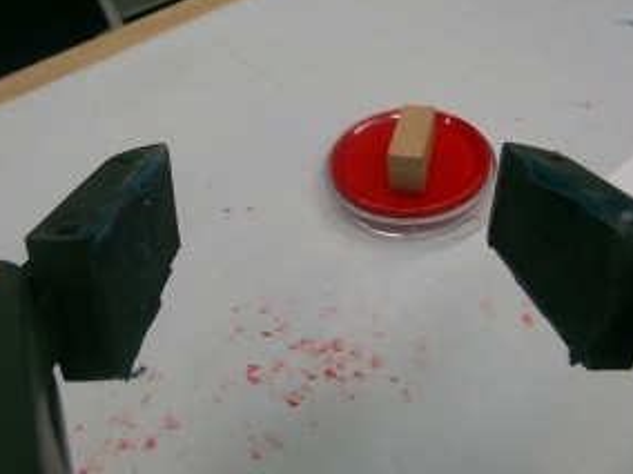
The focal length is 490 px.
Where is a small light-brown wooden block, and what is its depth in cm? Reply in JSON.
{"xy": [413, 136], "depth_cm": 20.7}
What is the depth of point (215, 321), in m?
0.20
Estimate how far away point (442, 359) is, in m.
0.18
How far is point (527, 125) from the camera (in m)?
0.26
